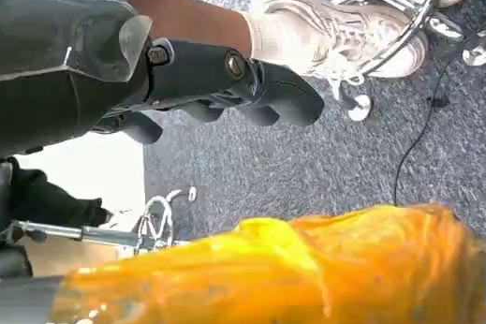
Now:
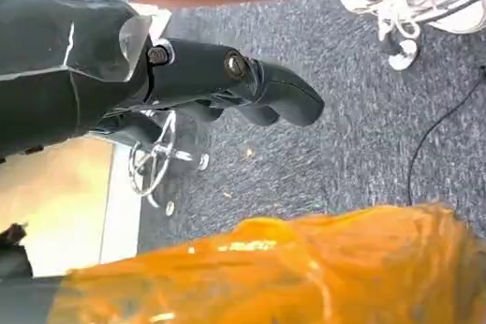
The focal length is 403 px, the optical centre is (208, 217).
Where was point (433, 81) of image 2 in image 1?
[392, 122]
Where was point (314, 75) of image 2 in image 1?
[288, 145]
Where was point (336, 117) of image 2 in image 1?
[317, 174]
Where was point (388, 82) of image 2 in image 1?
[354, 133]
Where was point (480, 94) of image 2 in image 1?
[435, 121]
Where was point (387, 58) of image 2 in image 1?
[347, 113]
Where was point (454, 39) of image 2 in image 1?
[398, 85]
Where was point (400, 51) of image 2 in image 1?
[356, 105]
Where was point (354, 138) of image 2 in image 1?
[337, 188]
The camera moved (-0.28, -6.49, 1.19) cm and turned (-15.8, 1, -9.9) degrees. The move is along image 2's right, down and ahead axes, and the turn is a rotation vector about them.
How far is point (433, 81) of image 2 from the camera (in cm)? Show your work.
Same point in image 1: (392, 122)
Lens distortion: small
Corrected for the turn = (392, 122) rotated by (15.8, -1, 9.9) degrees = (426, 33)
Disparity in y = 33 - 81 = -48 px
Pixels from centre = 33 - 217 = -184 px
Depth = (focal length * move down - pixels from centre * move ahead) / disparity = (403 * (-6.49) - (-184) * 1.19) / (-48) = (-2615.47 - (-218.96)) / (-48) = -2396.51 / (-48) = 49.9 cm
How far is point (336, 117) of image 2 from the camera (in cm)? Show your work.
Same point in image 1: (317, 174)
Lens distortion: small
Corrected for the turn = (317, 174) rotated by (15.8, -1, 9.9) degrees = (332, 77)
Disparity in y = 77 - 117 = -40 px
Pixels from centre = 77 - 217 = -140 px
Depth = (focal length * move down - pixels from centre * move ahead) / disparity = (403 * (-6.49) - (-140) * 1.19) / (-40) = (-2615.47 - (-166.6)) / (-40) = -2448.87 / (-40) = 61.2 cm
